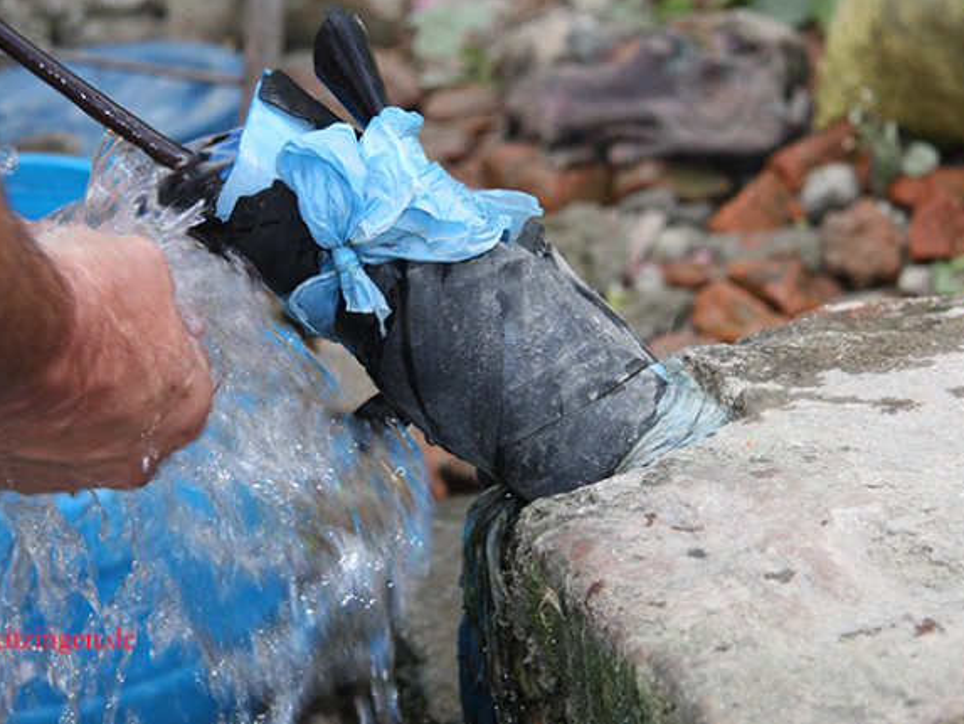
**Which is nearest the camera out of the knotted blue plastic bag at (365, 202) and the red brick at (732, 312)?**
Looks like the knotted blue plastic bag.

**How far does the black plastic sheeting at (463, 322) sit from the red brick at (732, 312)?**
I'd say 58.9cm.

**Checking: how far is the stone at (668, 93) from the knotted blue plastic bag at (365, 202)?**
approx 81.2cm

**Range to the stone at (668, 93)?**
174.8cm.

**Distance between the spot at pixel (892, 128) and the spot at pixel (577, 319) please**
Roughly 68.0cm.

**closest to cam between the spot at pixel (897, 551) and the spot at pixel (892, 128)?**
It looks like the spot at pixel (897, 551) is nearer.

**Kindly provide the distance between the spot at pixel (840, 516) and the spot at pixel (897, 551).**
It comes to 3.3cm.

**What's the range from the camera to the black plastic sheeting at (463, 322)?**
Around 99.9cm.

